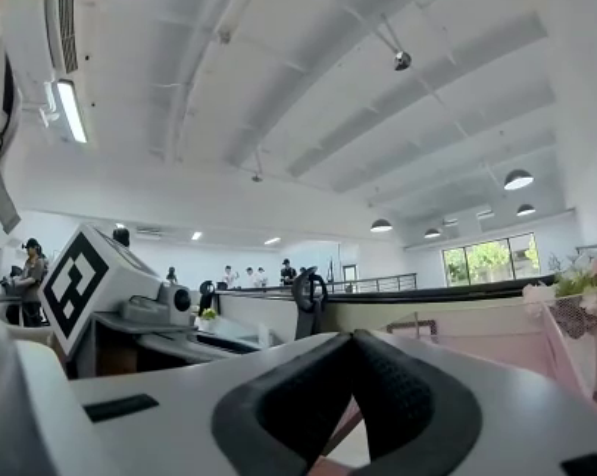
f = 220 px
Along the camera's viewing axis, the surface at [227, 103] is 2.95 m out.
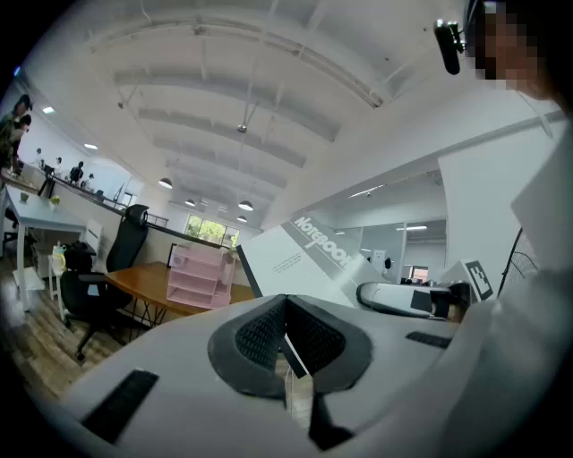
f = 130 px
Along the camera's viewing axis, the surface at [214, 148] is 3.63 m out.
